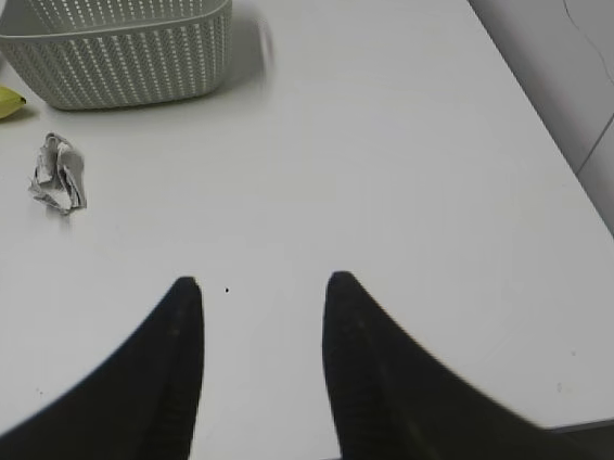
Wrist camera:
Q: Along the horizontal axis, does the gripper sit right of the basket located at x=114, y=40? True or false?
A: true
Q: In the camera view, which horizontal direction from the waste paper located at x=59, y=170 is the gripper in?
A: right
Q: Can you tell me whether the gripper should move up or down in the image to get away from the basket located at x=114, y=40?
A: down
Q: Within the camera frame, is the basket located at x=114, y=40 situated up or down from the waste paper located at x=59, y=170?
A: up
